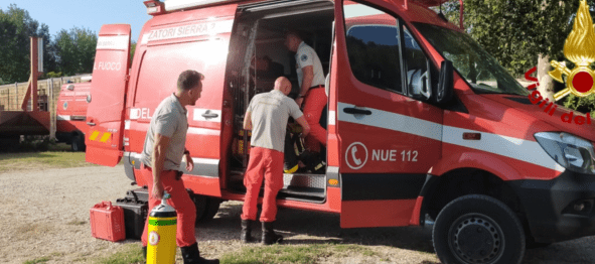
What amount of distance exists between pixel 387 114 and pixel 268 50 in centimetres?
293

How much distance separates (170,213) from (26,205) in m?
5.36

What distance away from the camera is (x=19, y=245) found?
20.2ft

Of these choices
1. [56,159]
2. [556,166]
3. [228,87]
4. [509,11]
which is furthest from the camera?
[56,159]

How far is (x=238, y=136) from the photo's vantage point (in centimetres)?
660

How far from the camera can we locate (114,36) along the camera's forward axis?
7.81 m

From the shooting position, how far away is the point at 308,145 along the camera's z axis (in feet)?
21.7

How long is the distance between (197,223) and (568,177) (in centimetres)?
446

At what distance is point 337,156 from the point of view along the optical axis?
5065mm

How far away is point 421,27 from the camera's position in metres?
5.14

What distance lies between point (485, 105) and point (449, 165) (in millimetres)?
587

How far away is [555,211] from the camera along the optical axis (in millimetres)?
4276

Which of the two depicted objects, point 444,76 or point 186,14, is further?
point 186,14

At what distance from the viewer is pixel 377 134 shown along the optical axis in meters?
4.96

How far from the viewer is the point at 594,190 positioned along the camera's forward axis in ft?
13.8

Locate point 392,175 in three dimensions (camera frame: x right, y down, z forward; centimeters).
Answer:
(84, 39, 498)

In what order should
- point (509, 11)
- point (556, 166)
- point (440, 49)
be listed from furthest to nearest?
1. point (509, 11)
2. point (440, 49)
3. point (556, 166)

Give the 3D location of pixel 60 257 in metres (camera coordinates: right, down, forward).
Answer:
(-2.30, 1.22, 5.59)

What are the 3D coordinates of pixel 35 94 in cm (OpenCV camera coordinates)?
(-876, -126, 1927)

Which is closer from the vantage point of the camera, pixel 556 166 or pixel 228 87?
pixel 556 166

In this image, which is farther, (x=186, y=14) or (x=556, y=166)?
(x=186, y=14)

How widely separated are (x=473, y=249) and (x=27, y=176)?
10917 millimetres

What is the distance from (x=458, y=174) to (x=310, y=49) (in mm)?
2550
